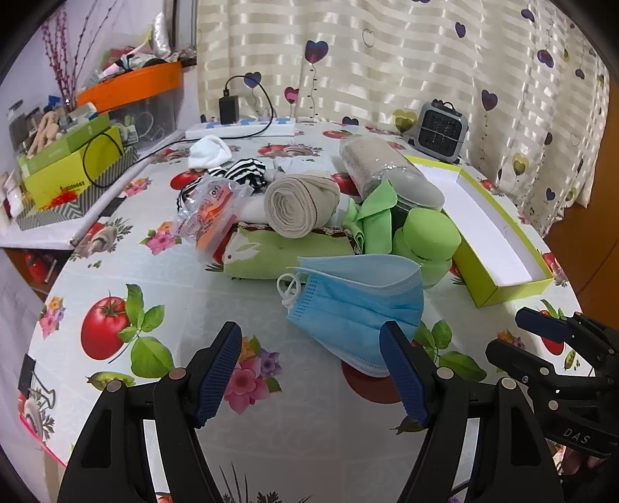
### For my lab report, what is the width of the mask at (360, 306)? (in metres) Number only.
0.087

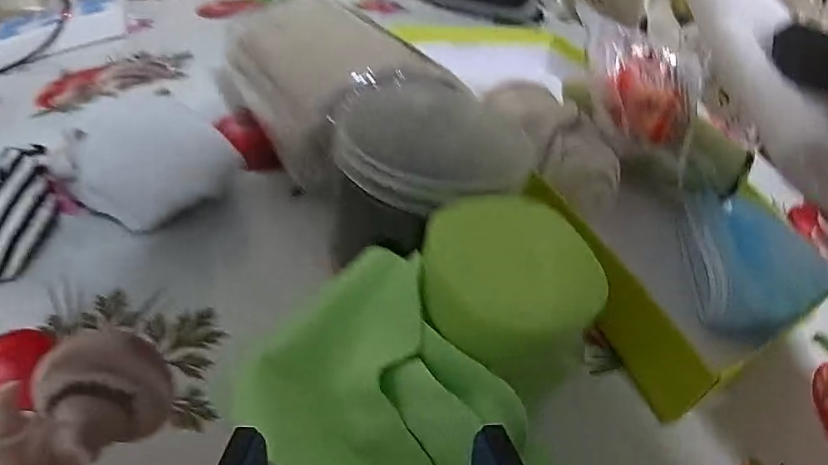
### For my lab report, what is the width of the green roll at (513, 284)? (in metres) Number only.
0.049

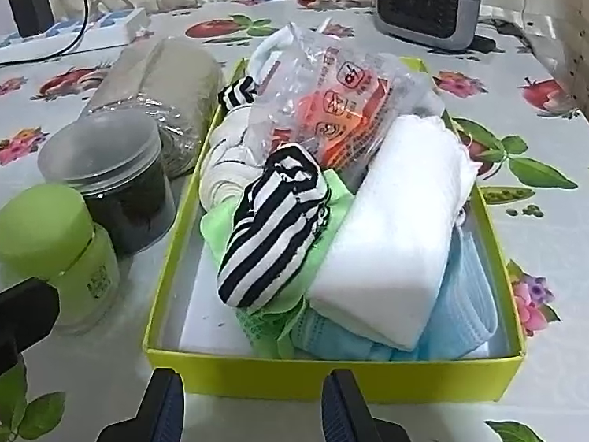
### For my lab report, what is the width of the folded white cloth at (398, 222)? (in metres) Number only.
0.045

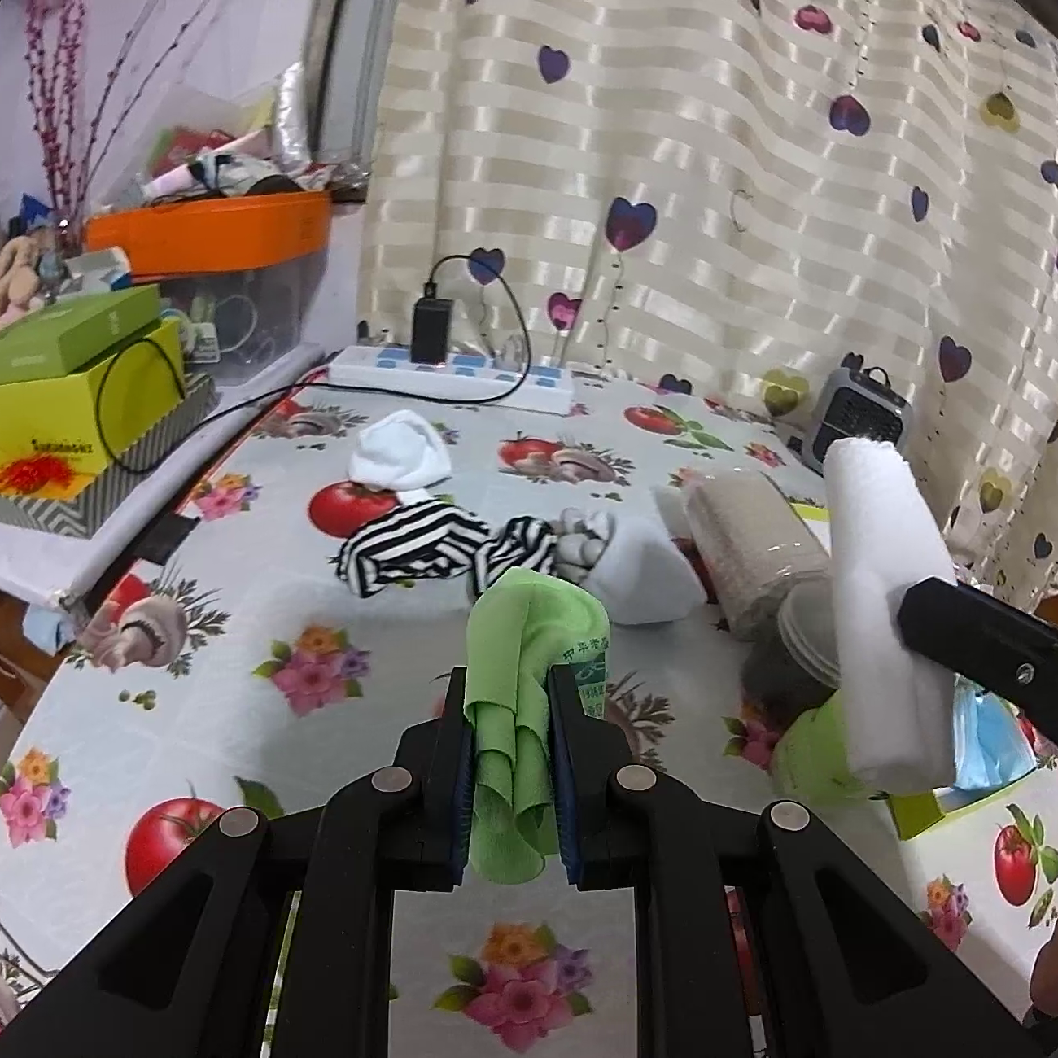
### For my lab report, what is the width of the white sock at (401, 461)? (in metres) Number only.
0.067

